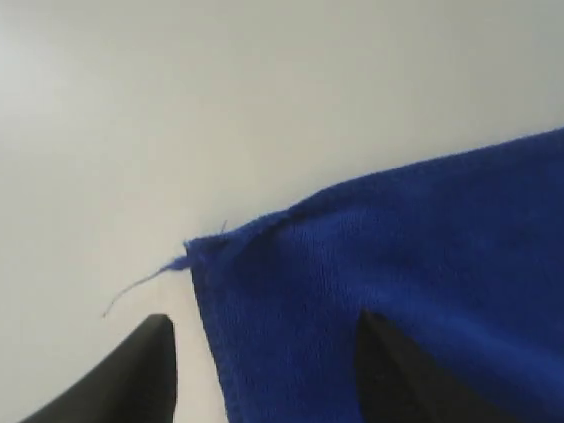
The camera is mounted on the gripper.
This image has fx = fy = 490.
Q1. Is the blue towel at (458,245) on the gripper's line, within 0.04 m? (Y/N)
A1. N

Q2. How far does the blue towel lie from the point of view of this shot?
A2. 0.187 m

